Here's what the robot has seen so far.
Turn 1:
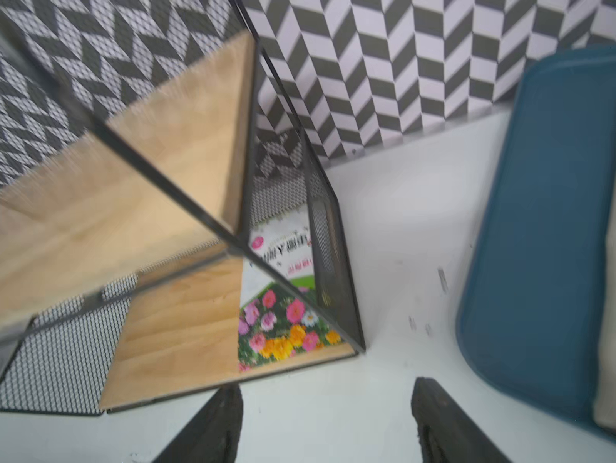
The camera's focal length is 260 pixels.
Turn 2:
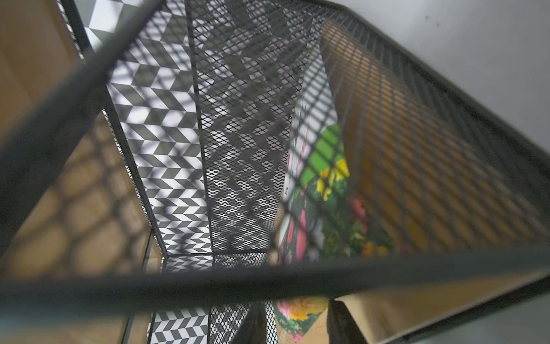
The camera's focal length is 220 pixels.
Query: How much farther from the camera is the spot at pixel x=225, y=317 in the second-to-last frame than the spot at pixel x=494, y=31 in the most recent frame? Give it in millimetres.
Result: 189
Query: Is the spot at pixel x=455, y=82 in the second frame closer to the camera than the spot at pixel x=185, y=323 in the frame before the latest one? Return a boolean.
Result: true
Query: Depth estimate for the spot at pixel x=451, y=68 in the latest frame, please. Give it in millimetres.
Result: 77
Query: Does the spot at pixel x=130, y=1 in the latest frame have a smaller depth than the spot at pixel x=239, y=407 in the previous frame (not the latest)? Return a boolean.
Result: false
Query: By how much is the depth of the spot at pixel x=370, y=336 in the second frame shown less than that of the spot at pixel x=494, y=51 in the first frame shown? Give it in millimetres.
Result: 162
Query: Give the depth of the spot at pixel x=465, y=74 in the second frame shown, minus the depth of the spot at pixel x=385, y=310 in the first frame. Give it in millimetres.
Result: -149
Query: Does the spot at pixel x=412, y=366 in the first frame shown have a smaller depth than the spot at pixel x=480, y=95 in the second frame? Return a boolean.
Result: false
